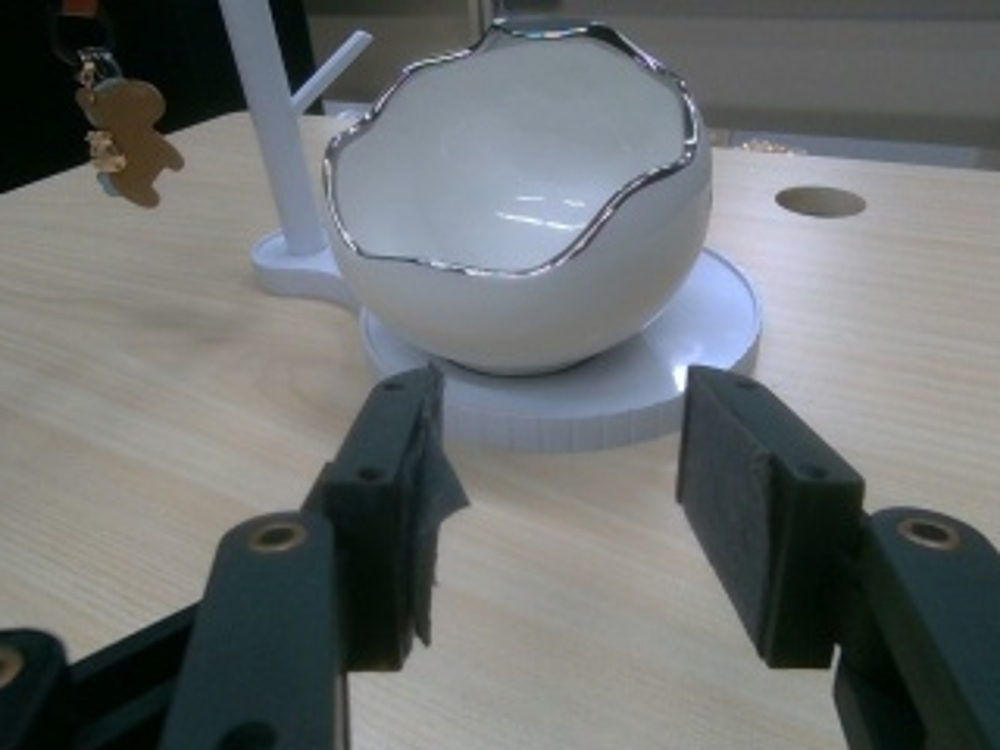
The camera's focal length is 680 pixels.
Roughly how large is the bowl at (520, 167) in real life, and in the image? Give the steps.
Actual span ≈ 12.1 cm
Edge pixels: (352, 286), (698, 113)
Apparent span = √((698 − 352)² + (286 − 113)²) = 387 px
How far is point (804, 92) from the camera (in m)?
1.45
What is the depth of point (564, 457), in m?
0.23
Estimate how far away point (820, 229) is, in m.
0.37
